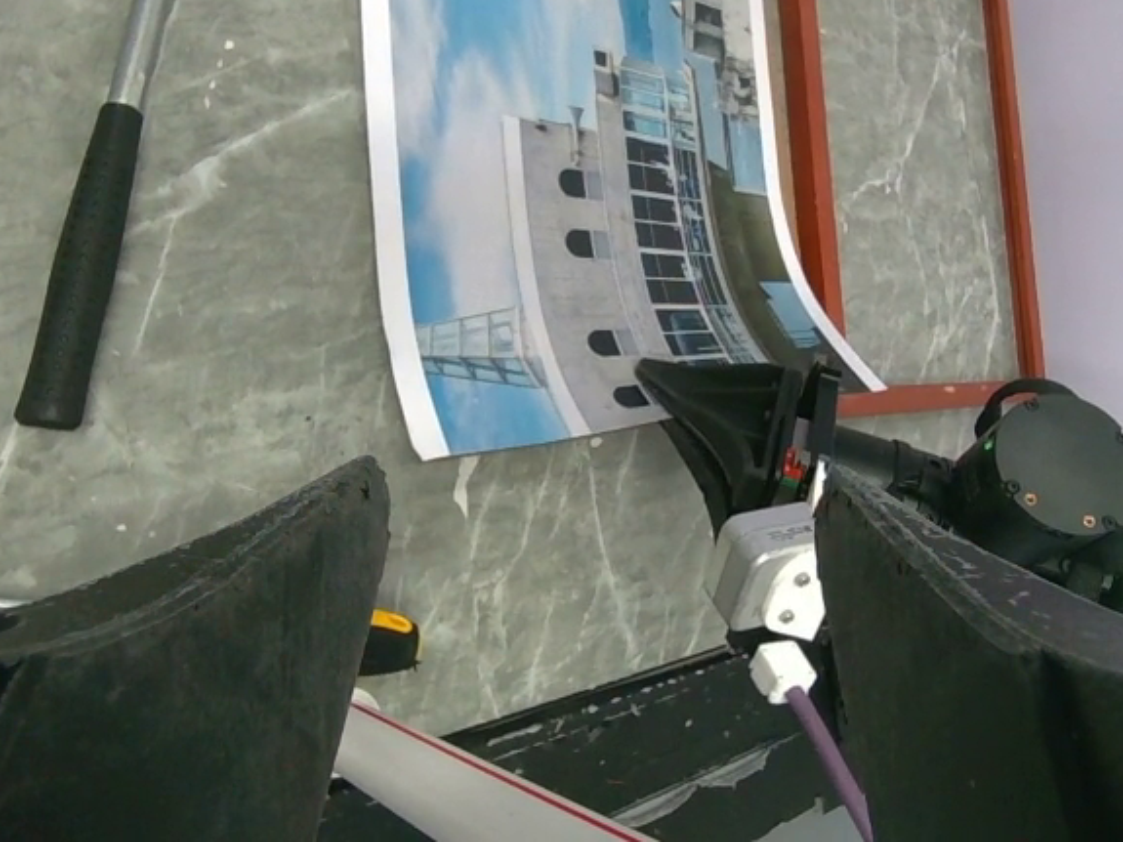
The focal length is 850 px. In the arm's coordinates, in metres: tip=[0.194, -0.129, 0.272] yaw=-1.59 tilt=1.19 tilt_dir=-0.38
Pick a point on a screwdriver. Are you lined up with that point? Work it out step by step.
Screwdriver: pixel (393, 631)
Spot straight below the gripper: (204, 496)
Error right in the image: about 0.074 m
Error up in the image: about -0.057 m
Image right, in the arm's axes = (cos(yaw), sin(yaw)) = (cos(-1.59), sin(-1.59)) = (-0.019, -1.000)
Image up, in the arm's axes = (-sin(yaw), cos(yaw)) = (1.000, -0.019)
Move = error right * image right + error up * image up = 0.074 * (-0.019, -1.000) + (-0.057) * (1.000, -0.019) = (-0.058, -0.073) m
New position = tip + move = (0.194, -0.129) + (-0.058, -0.073) = (0.136, -0.202) m
Length of the move = sqrt((-0.058)^2 + (-0.073)^2) = 0.093 m
Lined up (within 0.02 m)? 0.093 >= 0.02, so no
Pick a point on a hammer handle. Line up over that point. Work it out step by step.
Hammer handle: pixel (88, 245)
Spot straight below the gripper: (204, 496)
Error right in the image: about -0.053 m
Error up in the image: about 0.092 m
Image right, in the arm's axes = (cos(yaw), sin(yaw)) = (cos(-1.59), sin(-1.59)) = (-0.019, -1.000)
Image up, in the arm's axes = (-sin(yaw), cos(yaw)) = (1.000, -0.019)
Move = error right * image right + error up * image up = -0.053 * (-0.019, -1.000) + 0.092 * (1.000, -0.019) = (0.093, 0.051) m
New position = tip + move = (0.194, -0.129) + (0.093, 0.051) = (0.287, -0.078) m
Length of the move = sqrt(0.093^2 + 0.051^2) = 0.106 m
Lined up already (within 0.02 m)? 0.106 >= 0.02, so no
